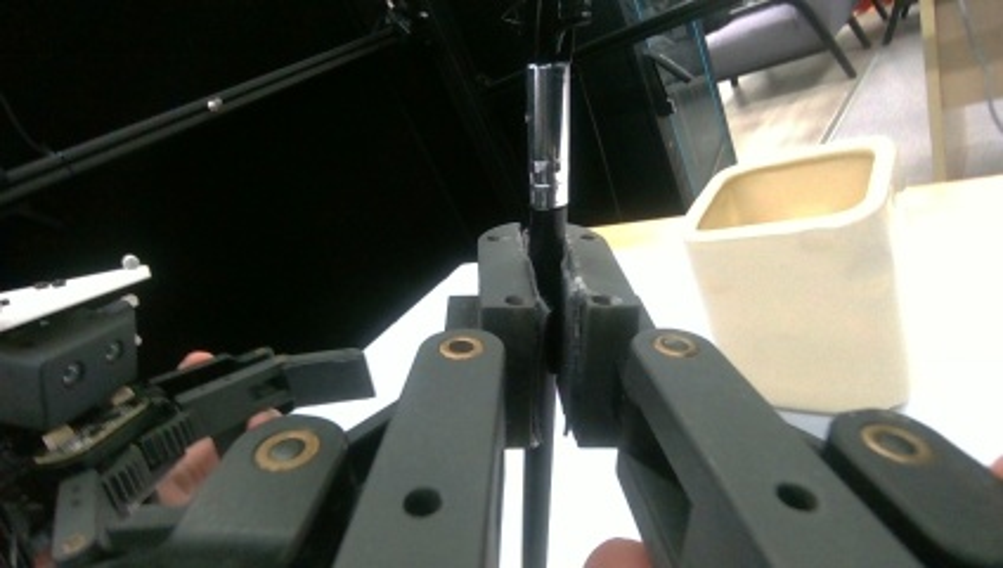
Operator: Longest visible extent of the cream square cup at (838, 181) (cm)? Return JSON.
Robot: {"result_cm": 12.6}
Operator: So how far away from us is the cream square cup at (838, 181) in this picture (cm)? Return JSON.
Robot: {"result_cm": 25.1}
